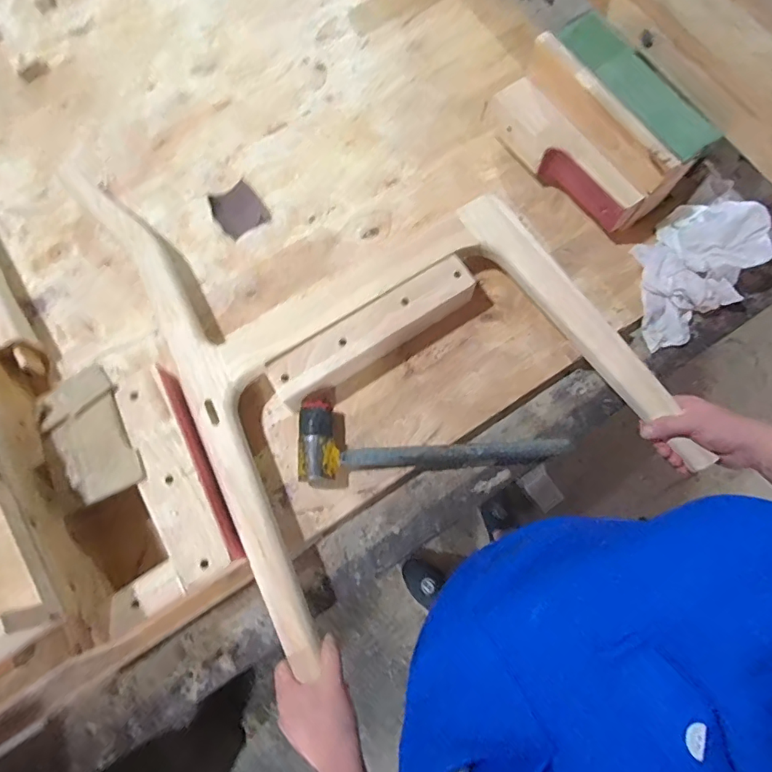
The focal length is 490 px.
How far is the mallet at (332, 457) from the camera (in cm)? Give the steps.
Edges: (297, 440), (567, 440)
True size ~ 33.8 cm
Size in pixels = 567 - 297 = 270 px
Distance from the camera = focal length * true size / size in pixels = 490 * 33.8 / 270 = 61.3 cm
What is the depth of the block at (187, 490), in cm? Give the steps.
Edges: (130, 375), (209, 580)
True size ~ 25.1 cm
Size in pixels = sqrt((209 - 130)**2 + (580 - 375)**2) = 220 px
Distance from the camera = focal length * true size / size in pixels = 490 * 25.1 / 220 = 55.9 cm
